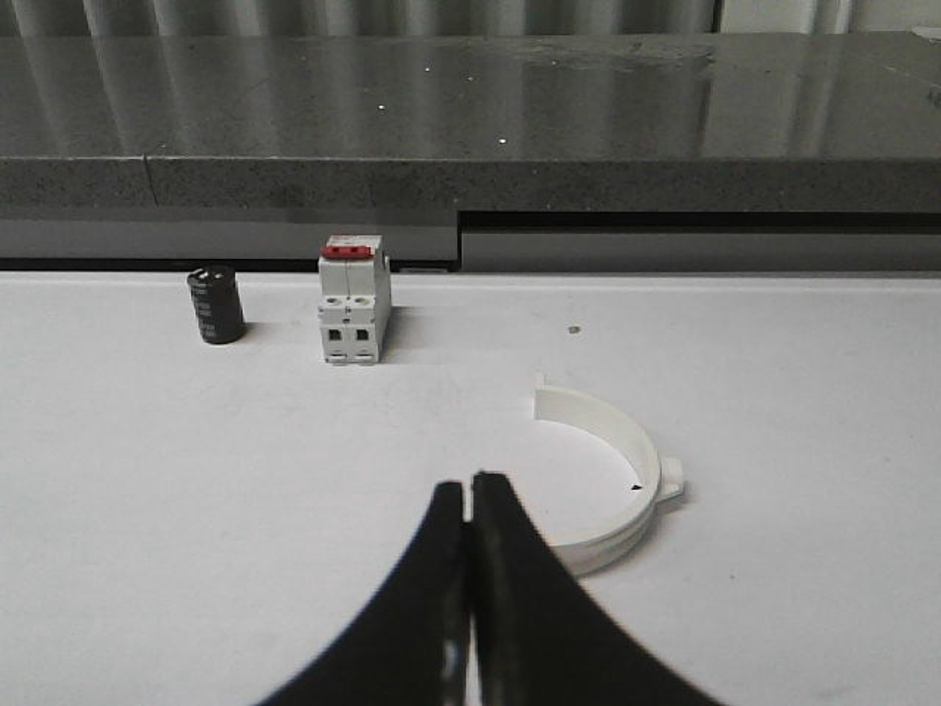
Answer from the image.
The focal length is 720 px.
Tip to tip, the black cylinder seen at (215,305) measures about 5.2 centimeters.
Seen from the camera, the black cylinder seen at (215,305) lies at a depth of 47.9 centimeters.
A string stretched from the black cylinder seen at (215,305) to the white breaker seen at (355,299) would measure 9.8 centimeters.
